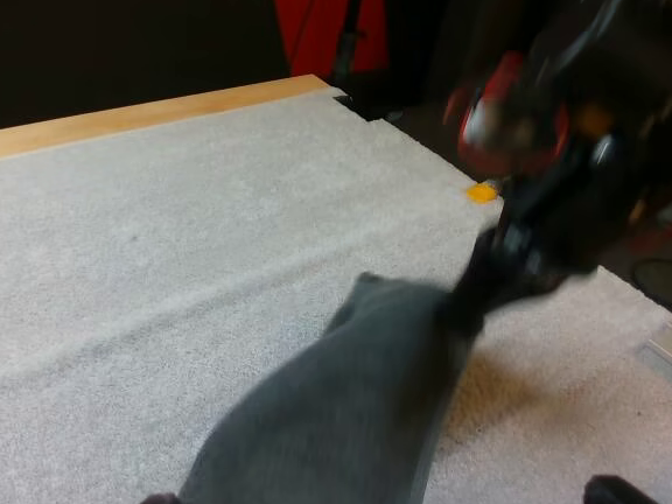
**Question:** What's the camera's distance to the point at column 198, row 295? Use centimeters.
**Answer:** approximately 57.5 centimeters

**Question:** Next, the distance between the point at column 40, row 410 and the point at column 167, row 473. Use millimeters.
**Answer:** approximately 96 millimeters

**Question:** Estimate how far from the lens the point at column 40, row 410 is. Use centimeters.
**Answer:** approximately 46.5 centimeters

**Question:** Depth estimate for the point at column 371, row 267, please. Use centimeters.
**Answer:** approximately 64.2 centimeters

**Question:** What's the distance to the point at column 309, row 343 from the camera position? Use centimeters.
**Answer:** approximately 55.1 centimeters

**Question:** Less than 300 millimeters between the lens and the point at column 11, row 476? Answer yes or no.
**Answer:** no

